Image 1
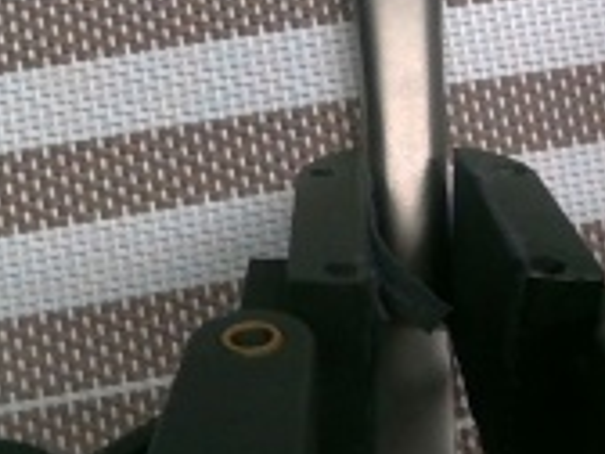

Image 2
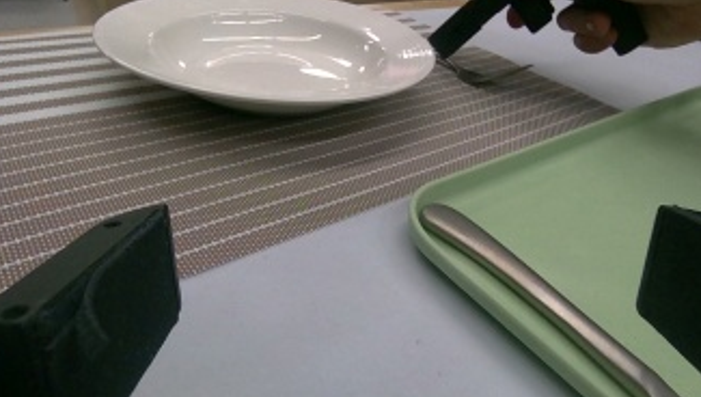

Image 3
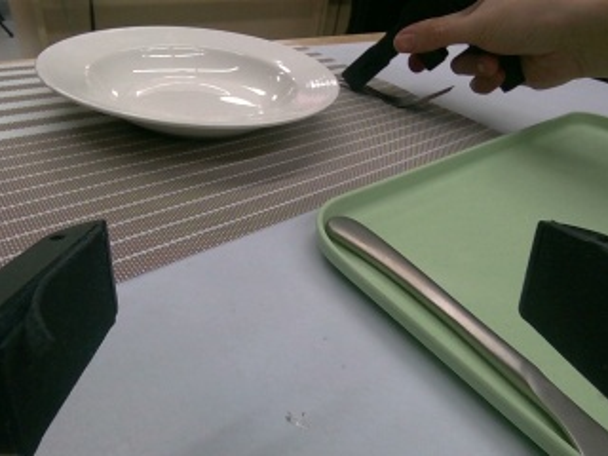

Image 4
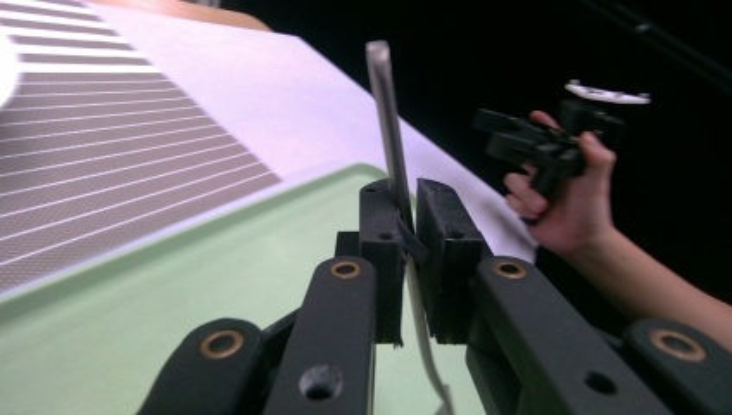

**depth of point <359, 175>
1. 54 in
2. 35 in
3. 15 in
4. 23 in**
3

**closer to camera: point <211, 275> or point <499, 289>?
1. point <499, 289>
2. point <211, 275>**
1

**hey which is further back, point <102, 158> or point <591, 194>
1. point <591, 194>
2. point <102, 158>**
1

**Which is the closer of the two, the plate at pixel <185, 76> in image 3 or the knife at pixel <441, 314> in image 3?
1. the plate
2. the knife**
2

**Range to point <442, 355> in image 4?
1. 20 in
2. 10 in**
2

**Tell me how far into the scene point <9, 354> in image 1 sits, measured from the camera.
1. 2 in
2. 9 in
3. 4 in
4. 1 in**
3

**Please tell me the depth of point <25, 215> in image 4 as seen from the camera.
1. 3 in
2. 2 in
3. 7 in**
3

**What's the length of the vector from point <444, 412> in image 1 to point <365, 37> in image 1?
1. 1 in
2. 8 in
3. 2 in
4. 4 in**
3

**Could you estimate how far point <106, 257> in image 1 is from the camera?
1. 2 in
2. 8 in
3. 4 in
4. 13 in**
3

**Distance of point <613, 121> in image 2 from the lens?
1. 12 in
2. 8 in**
1

